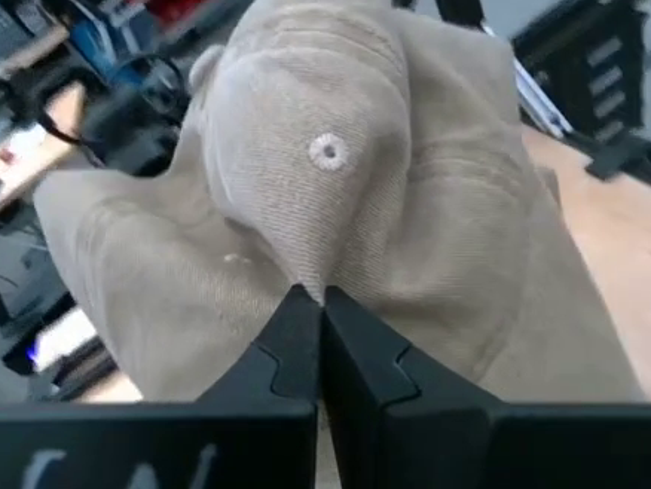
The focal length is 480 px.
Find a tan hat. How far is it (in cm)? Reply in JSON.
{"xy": [350, 180], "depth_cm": 11.2}
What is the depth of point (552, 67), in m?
0.60
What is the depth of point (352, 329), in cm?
8.2
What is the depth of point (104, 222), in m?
0.14
